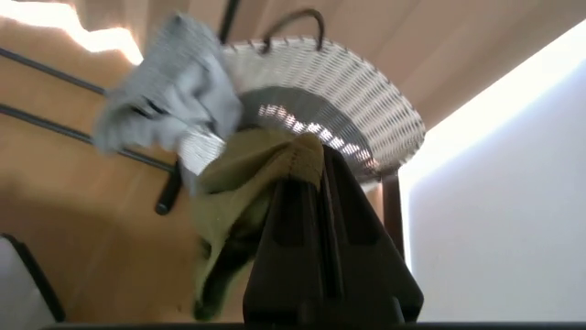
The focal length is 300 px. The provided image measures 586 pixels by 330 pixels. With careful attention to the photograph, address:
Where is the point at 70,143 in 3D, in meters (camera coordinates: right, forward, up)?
(-0.521, 0.689, 0.052)

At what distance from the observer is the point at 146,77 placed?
1.160 feet

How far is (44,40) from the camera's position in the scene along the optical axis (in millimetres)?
763

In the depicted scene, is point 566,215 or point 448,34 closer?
point 566,215

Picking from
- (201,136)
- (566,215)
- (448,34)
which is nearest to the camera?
(201,136)

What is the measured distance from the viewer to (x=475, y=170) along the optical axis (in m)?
0.809

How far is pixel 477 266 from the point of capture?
736mm

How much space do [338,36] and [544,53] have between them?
502 mm

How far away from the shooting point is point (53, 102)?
710 mm

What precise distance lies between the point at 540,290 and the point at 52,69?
4.026 ft

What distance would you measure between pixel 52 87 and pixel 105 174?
0.262 meters

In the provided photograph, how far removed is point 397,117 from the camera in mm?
669

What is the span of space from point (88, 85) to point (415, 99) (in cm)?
91.7

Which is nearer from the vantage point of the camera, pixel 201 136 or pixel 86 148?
pixel 201 136

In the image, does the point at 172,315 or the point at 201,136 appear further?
the point at 172,315

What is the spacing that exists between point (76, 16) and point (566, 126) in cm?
127.4

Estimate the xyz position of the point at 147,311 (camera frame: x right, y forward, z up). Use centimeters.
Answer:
(-31.1, 63.4, -31.2)

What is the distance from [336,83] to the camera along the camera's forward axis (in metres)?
0.672

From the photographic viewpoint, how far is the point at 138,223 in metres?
0.689

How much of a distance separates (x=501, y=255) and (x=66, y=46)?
121.8cm

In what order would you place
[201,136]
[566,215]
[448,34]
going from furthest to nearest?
1. [448,34]
2. [566,215]
3. [201,136]

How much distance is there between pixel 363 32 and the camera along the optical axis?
0.832 meters

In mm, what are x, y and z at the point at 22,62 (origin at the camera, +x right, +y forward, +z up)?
(-656, 713, 250)
